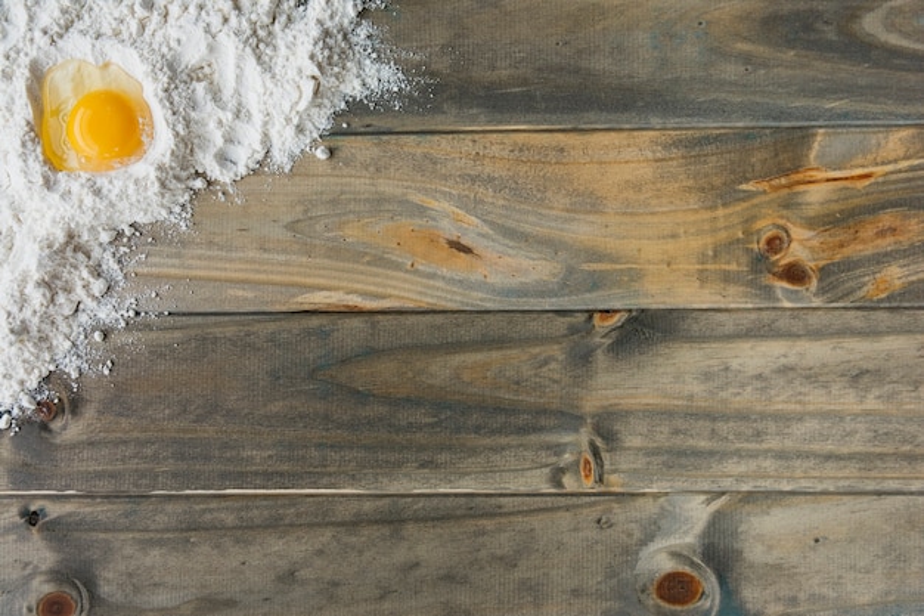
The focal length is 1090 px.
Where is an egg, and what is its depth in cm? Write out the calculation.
Pixel: (93, 117)
Edge pixels: (46, 74), (140, 158)
Apparent size = √((140 - 46)² + (158 - 74)²) = 126 px
Physical size ≈ 6.8 cm
Distance = focal length × physical size / apparent size = 1090 × 6.8 / 126 = 58.8 cm
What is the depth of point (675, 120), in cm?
59.3
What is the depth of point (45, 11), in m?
0.585
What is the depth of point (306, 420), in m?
0.597
